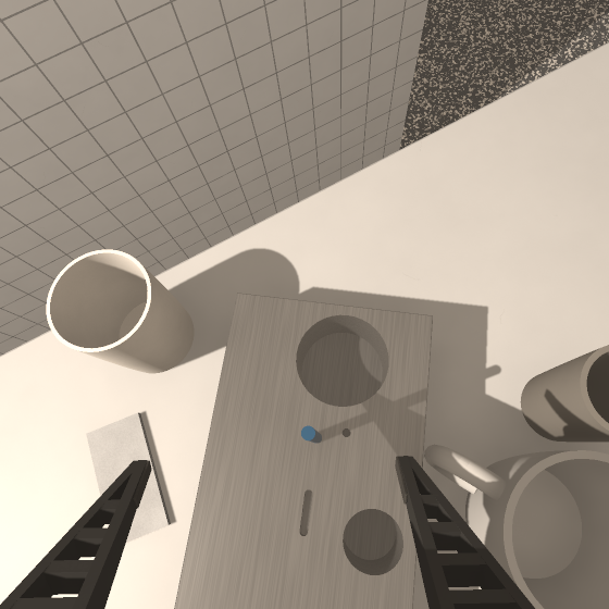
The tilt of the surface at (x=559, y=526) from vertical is 90 deg.
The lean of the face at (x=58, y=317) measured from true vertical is 0 deg.
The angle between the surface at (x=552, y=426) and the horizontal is 89 deg.
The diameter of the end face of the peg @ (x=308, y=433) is 0.5 cm.
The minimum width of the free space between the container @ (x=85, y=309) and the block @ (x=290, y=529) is 3.4 cm.
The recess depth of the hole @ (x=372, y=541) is 3.2 cm.
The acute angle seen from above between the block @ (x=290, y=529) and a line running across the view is 82 deg.
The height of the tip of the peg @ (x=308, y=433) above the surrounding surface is 6.6 cm.
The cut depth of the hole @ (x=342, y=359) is 4.0 cm.
